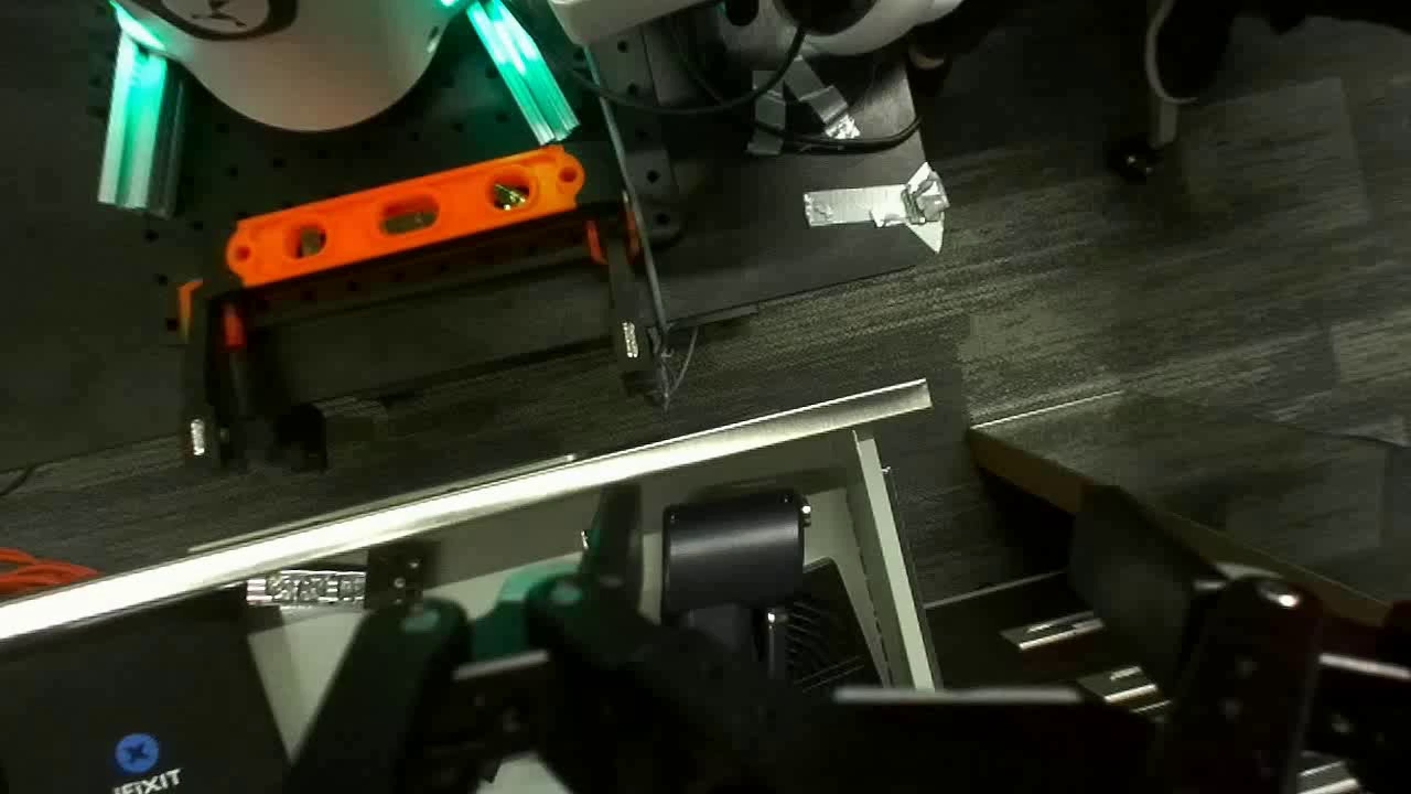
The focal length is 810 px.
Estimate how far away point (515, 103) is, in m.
0.46
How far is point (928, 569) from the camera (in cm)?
128.4
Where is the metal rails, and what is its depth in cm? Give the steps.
Position in the image: (137, 133)
Opposite edges: (135, 211), (155, 54)
Size in pixels = sqrt((155 - 135)^2 + (211 - 54)^2) = 158 px
Real size ≈ 8.4 cm
Distance = focal length * real size / size in pixels = 810 * 8.4 / 158 = 43.1 cm
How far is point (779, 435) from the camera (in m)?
0.40
